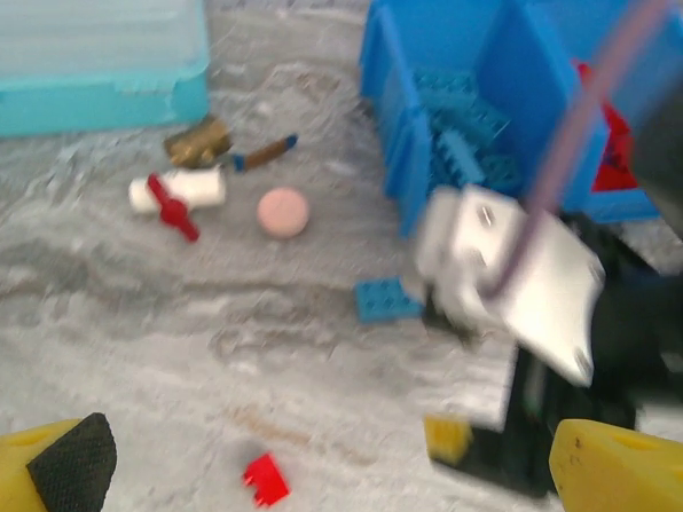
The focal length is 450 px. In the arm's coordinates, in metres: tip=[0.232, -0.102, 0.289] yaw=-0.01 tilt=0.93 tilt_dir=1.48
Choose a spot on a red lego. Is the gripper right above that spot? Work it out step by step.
Red lego: pixel (264, 475)
Going straight down, the gripper lands at: (293, 489)
Gap right in the image ≈ -0.021 m
Gap up in the image ≈ 0.008 m
Image right, in the arm's axes = (cos(yaw), sin(yaw)) = (cos(-0.01), sin(-0.01)) = (1.000, -0.010)
Image up, in the arm's axes = (-sin(yaw), cos(yaw)) = (0.010, 1.000)
Move = gap right × image right + gap up × image up = -0.021 × (1.000, -0.010) + 0.008 × (0.010, 1.000) = (-0.021, 0.008) m
New position = tip + move = (0.232, -0.102) + (-0.021, 0.008) = (0.211, -0.094) m
Distance to move = √((-0.021)² + 0.008²) = 0.022 m
Lined up (within 0.02 m)? 0.022 ≥ 0.02, so no
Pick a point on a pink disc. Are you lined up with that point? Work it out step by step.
Pink disc: pixel (282, 206)
Going straight down, the gripper lands at: (293, 489)
Gap right in the image ≈ -0.017 m
Gap up in the image ≈ 0.238 m
Image right, in the arm's axes = (cos(yaw), sin(yaw)) = (cos(-0.01), sin(-0.01)) = (1.000, -0.010)
Image up, in the arm's axes = (-sin(yaw), cos(yaw)) = (0.010, 1.000)
Move = gap right × image right + gap up × image up = -0.017 × (1.000, -0.010) + 0.238 × (0.010, 1.000) = (-0.015, 0.238) m
New position = tip + move = (0.232, -0.102) + (-0.015, 0.238) = (0.217, 0.136) m
Distance to move = √((-0.015)² + 0.238²) = 0.238 m
Lined up (within 0.02 m)? 0.238 ≥ 0.02, so no
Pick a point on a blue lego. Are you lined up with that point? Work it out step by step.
Blue lego: pixel (381, 298)
Going straight down, the gripper lands at: (293, 489)
Gap right in the image ≈ 0.071 m
Gap up in the image ≈ 0.149 m
Image right, in the arm's axes = (cos(yaw), sin(yaw)) = (cos(-0.01), sin(-0.01)) = (1.000, -0.010)
Image up, in the arm's axes = (-sin(yaw), cos(yaw)) = (0.010, 1.000)
Move = gap right × image right + gap up × image up = 0.071 × (1.000, -0.010) + 0.149 × (0.010, 1.000) = (0.072, 0.148) m
New position = tip + move = (0.232, -0.102) + (0.072, 0.148) = (0.304, 0.046) m
Distance to move = √(0.072² + 0.148²) = 0.165 m
Lined up (within 0.02 m)? 0.165 ≥ 0.02, so no
